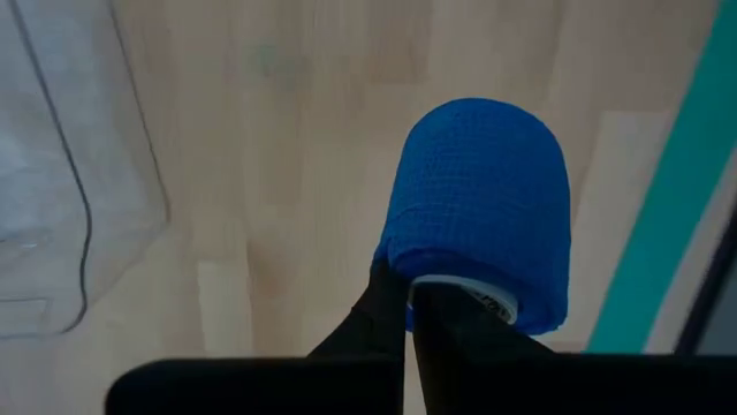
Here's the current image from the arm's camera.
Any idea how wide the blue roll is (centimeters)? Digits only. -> 5
